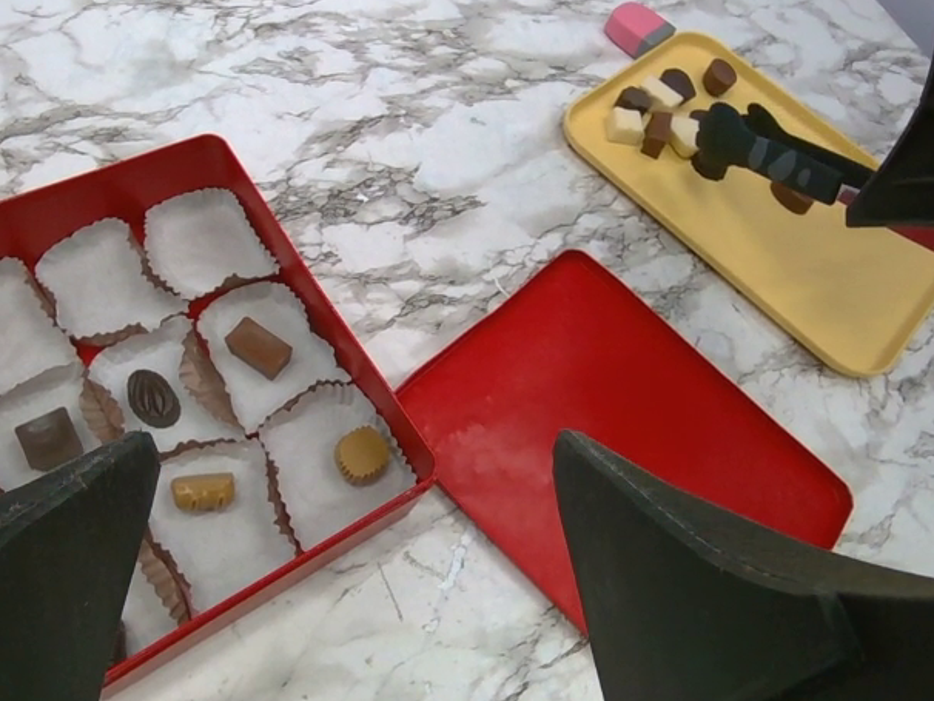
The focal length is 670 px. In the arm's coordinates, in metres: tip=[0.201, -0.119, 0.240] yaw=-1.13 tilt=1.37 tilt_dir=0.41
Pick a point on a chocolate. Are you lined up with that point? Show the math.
Chocolate: pixel (45, 436)
Spot straight below the gripper: (301, 602)
Error right in the picture ≈ -0.138 m
Error up in the picture ≈ 0.076 m
Picture right, in the arm's axes = (cos(yaw), sin(yaw)) = (cos(-1.13), sin(-1.13)) = (0.427, -0.904)
Picture up, in the arm's axes = (-sin(yaw), cos(yaw)) = (0.904, 0.427)
Move = error right · picture right + error up · picture up = -0.138 · (0.427, -0.904) + 0.076 · (0.904, 0.427) = (0.010, 0.157) m
New position = tip + move = (0.201, -0.119) + (0.010, 0.157) = (0.211, 0.038) m
Length of the move = √(0.010² + 0.157²) = 0.157 m
Lined up (within 0.02 m)? 0.157 ≥ 0.02, so no
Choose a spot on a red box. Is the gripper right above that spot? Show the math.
Red box: pixel (13, 228)
Spot straight below the gripper: (301, 602)
Error right in the picture ≈ -0.174 m
Error up in the picture ≈ 0.189 m
Picture right, in the arm's axes = (cos(yaw), sin(yaw)) = (cos(-1.13), sin(-1.13)) = (0.427, -0.904)
Picture up, in the arm's axes = (-sin(yaw), cos(yaw)) = (0.904, 0.427)
Move = error right · picture right + error up · picture up = -0.174 · (0.427, -0.904) + 0.189 · (0.904, 0.427) = (0.097, 0.238) m
New position = tip + move = (0.201, -0.119) + (0.097, 0.238) = (0.298, 0.119) m
Length of the move = √(0.097² + 0.238²) = 0.257 m
Lined up (within 0.02 m)? 0.257 ≥ 0.02, so no
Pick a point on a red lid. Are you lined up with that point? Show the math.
Red lid: pixel (572, 361)
Spot straight below the gripper: (301, 602)
Error right in the picture ≈ 0.170 m
Error up in the picture ≈ 0.154 m
Picture right, in the arm's axes = (cos(yaw), sin(yaw)) = (cos(-1.13), sin(-1.13)) = (0.427, -0.904)
Picture up, in the arm's axes = (-sin(yaw), cos(yaw)) = (0.904, 0.427)
Move = error right · picture right + error up · picture up = 0.170 · (0.427, -0.904) + 0.154 · (0.904, 0.427) = (0.212, -0.088) m
New position = tip + move = (0.201, -0.119) + (0.212, -0.088) = (0.413, -0.207) m
Length of the move = √(0.212² + (-0.088)²) = 0.230 m
Lined up (within 0.02 m)? 0.230 ≥ 0.02, so no
